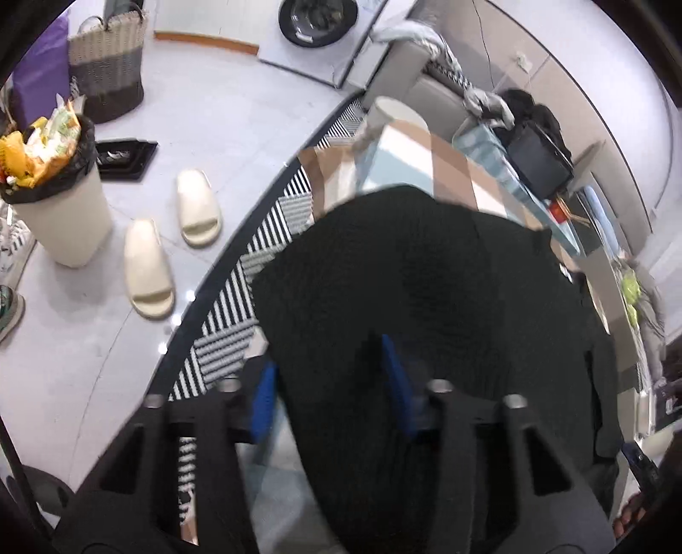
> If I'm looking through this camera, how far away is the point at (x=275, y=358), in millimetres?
106 millimetres.
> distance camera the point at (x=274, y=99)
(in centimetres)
109.5 centimetres.
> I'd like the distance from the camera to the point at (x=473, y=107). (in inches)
41.2 inches.
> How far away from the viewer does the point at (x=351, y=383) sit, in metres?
0.107 metres.
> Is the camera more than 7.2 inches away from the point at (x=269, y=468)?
No.
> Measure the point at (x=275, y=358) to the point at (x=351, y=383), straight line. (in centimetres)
3.5 centimetres.
